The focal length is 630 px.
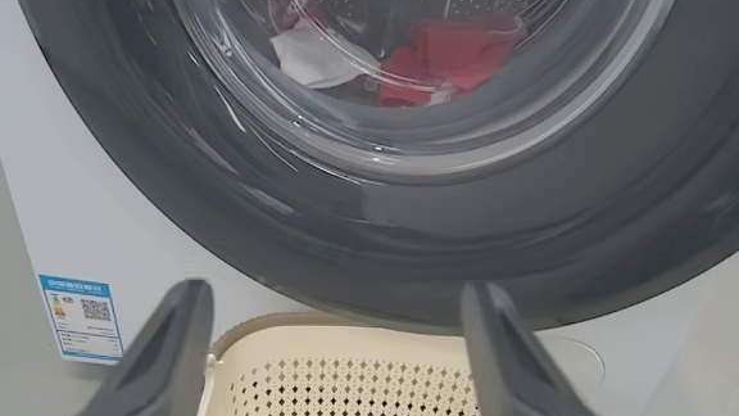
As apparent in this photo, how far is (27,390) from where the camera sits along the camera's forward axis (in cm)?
58.8

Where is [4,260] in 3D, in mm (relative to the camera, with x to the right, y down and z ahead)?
(-450, 65, 743)

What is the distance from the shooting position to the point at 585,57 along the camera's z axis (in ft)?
1.369

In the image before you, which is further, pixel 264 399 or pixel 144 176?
pixel 264 399

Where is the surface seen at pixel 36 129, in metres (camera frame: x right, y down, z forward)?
(-0.247, -0.058, 0.454)

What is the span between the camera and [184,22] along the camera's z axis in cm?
40.9

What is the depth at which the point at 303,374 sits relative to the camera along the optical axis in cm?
53.9

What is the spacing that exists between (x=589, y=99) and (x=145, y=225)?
1.127 ft

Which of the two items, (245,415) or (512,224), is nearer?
(512,224)

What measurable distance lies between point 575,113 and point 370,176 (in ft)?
0.454

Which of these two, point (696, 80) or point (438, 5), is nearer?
point (696, 80)

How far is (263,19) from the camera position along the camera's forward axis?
0.453 meters

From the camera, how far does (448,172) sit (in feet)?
1.378

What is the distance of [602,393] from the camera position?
1.866 feet

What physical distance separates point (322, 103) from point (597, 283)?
8.69 inches

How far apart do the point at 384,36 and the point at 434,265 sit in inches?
7.31

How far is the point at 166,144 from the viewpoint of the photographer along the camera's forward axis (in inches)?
16.25

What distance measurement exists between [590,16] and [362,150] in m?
0.170

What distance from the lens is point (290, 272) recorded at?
0.416 metres

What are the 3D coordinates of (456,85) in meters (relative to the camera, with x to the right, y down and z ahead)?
(0.062, -0.087, 0.457)

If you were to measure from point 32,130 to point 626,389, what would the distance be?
549mm
